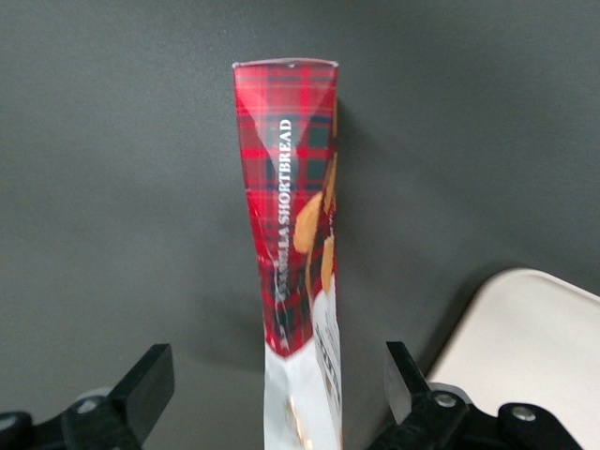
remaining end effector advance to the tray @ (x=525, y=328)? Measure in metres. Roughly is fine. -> 0.10 m
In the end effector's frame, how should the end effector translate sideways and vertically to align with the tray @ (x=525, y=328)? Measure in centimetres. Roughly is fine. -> 18 cm to the right, 4 cm down
